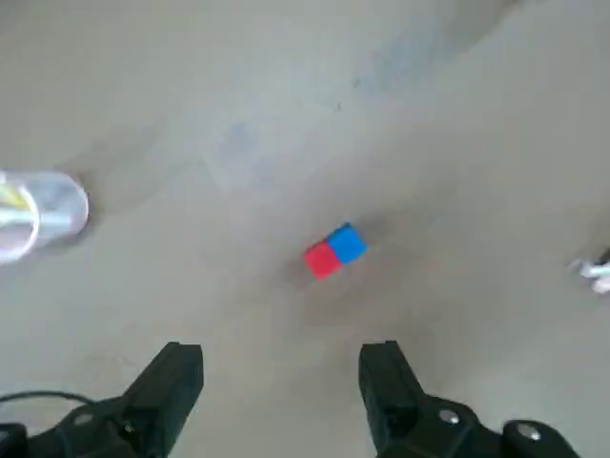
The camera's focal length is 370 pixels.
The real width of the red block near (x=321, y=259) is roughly 1.4 inches.
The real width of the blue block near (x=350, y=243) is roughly 1.5 inches.
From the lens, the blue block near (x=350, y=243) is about 17.7 inches away.
